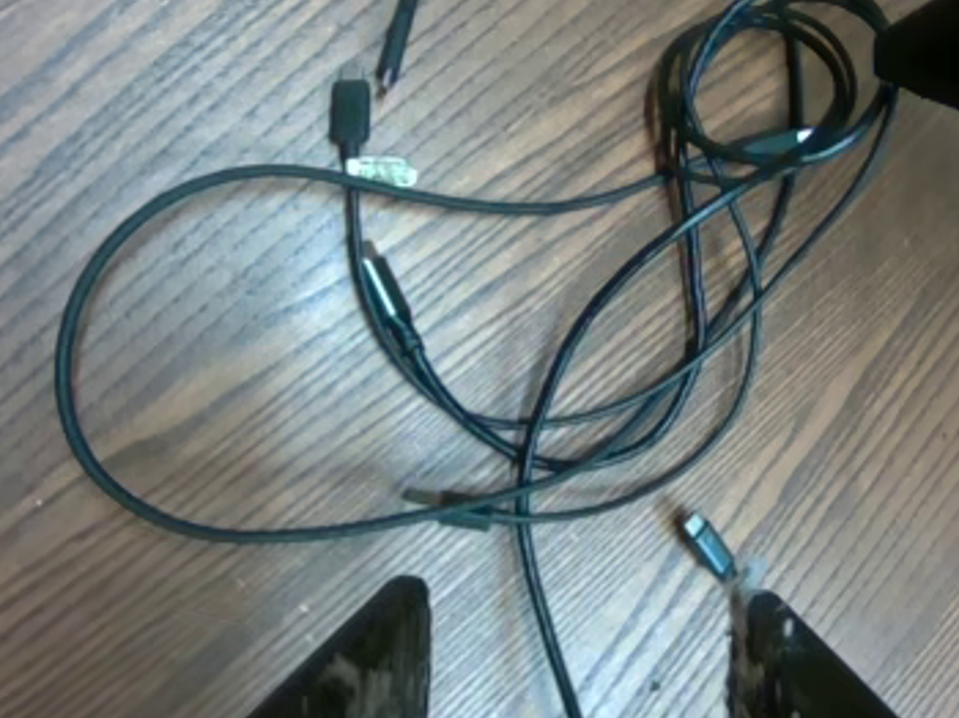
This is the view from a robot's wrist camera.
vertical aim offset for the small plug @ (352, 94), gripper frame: 0.005 meters up
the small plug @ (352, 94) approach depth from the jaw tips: 0.238 meters
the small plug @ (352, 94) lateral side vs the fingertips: left
